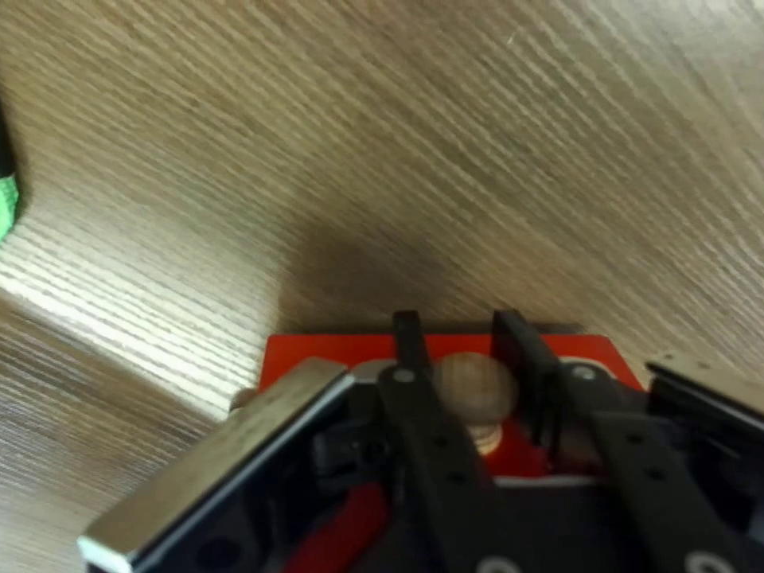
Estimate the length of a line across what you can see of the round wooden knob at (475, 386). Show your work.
Physical span: about 2.1 cm
Opposite edges: (451, 354), (502, 422)
Span in the image = sqrt((502 - 451)^2 + (422 - 354)^2) = 85 px
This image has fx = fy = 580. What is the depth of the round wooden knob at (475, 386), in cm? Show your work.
Distance = focal length * physical span / span in the image = 580 * 2.1 / 85 = 14.3 cm
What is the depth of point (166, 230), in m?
0.19
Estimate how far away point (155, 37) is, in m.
0.16
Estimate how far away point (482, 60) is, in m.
0.16
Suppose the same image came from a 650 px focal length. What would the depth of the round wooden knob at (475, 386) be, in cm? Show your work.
Distance = focal length * physical span / span in the image = 650 * 2.1 / 85 = 16.1 cm
